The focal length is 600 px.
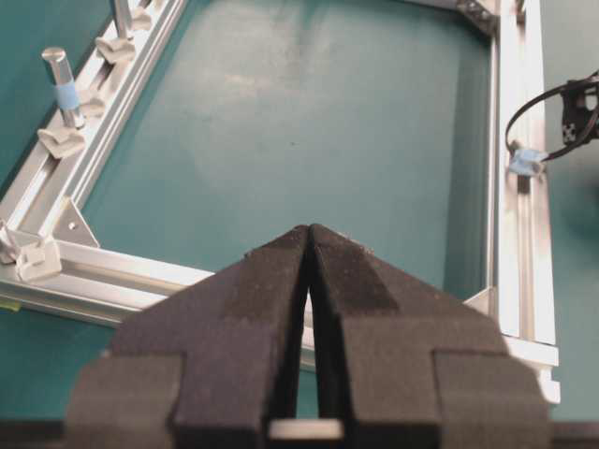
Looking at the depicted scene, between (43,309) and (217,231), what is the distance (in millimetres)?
104

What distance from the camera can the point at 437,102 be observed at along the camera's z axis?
1.405 feet

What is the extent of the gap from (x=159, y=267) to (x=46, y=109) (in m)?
0.165

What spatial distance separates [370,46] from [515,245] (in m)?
0.206

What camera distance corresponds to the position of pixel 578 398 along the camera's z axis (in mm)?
310

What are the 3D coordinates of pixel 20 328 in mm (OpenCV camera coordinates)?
(-140, 56, 309)

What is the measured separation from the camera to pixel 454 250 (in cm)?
35.7

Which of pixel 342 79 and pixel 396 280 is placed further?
pixel 342 79

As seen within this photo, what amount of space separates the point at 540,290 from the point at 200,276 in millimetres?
178

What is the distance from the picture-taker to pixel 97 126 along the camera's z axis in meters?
0.356

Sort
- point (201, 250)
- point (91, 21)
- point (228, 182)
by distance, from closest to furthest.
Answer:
point (201, 250), point (228, 182), point (91, 21)

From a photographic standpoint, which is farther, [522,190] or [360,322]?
[522,190]

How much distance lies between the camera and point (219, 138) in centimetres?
39.4

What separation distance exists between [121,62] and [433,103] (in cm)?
21.8

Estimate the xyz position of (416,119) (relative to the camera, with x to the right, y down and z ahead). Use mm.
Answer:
(89, -71, 417)

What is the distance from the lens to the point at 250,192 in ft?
1.215

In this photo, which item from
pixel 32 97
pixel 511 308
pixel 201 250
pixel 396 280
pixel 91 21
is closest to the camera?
pixel 396 280

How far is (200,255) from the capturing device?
34.2cm

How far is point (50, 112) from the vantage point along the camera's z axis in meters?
0.394

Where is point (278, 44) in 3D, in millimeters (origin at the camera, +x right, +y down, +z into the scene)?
(-8, -134, 452)

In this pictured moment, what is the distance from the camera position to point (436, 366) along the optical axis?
0.231 ft

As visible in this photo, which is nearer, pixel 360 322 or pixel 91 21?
pixel 360 322

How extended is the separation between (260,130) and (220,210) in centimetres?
7.2
